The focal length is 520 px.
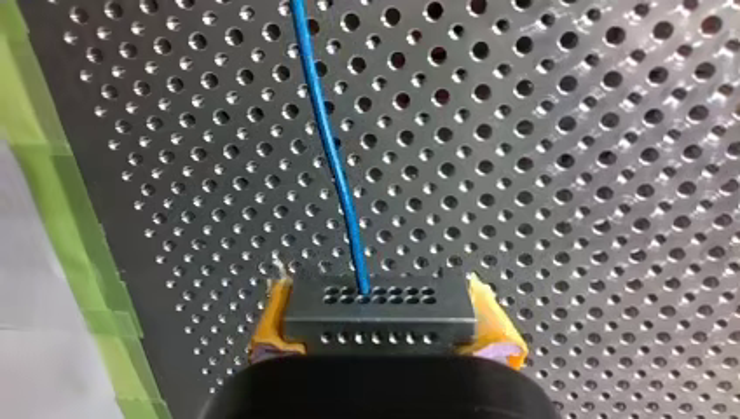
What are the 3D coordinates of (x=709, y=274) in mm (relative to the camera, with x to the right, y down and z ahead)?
(189, 28, 296)

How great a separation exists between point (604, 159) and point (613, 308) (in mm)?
96

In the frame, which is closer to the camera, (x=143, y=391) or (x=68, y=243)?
(x=68, y=243)

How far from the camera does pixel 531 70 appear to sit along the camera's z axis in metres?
0.25

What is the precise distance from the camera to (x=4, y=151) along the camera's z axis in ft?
1.06

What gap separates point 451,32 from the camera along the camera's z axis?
250mm

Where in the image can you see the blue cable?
[337, 157]

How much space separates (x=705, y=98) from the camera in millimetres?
249

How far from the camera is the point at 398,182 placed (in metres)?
0.29

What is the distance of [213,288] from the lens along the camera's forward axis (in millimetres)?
353

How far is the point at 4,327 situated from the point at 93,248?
5.62 inches

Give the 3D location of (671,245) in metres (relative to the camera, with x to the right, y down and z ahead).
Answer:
(0.164, 0.012, 0.290)

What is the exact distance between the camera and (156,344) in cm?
39.0

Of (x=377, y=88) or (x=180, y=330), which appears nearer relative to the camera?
(x=377, y=88)

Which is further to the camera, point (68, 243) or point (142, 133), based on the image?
point (68, 243)

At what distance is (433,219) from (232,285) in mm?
143

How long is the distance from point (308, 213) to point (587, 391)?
22.0cm

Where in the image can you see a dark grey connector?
(379, 306)

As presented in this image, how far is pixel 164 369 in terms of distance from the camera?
403mm
